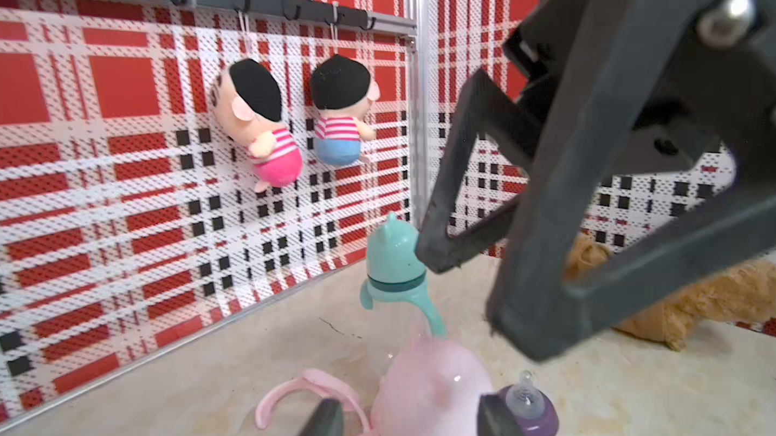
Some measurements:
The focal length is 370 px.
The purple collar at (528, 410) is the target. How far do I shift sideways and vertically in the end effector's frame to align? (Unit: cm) right 12.1 cm / down 24.5 cm
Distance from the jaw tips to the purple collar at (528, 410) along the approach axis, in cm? around 17.8 cm
